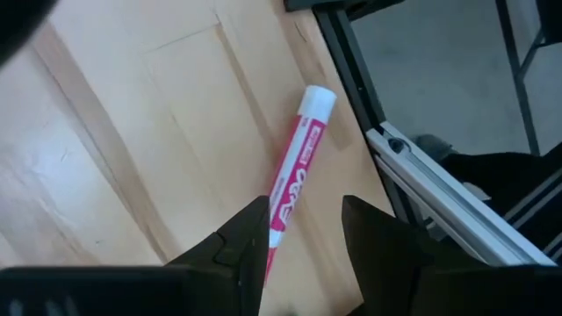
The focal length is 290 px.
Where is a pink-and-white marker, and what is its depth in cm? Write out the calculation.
Position in the image: (296, 179)
Edge pixels: (275, 178), (302, 187)
Apparent size = √((302 − 275)² + (187 − 178)²) = 28 px
True size ≈ 1.6 cm
Distance = focal length × true size ÷ apparent size = 290 × 1.6 ÷ 28 = 16.6 cm
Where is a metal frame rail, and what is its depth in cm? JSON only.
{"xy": [439, 197], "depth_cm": 15.9}
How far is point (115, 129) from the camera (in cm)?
13.6
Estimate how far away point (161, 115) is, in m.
0.143
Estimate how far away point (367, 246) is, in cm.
8.3
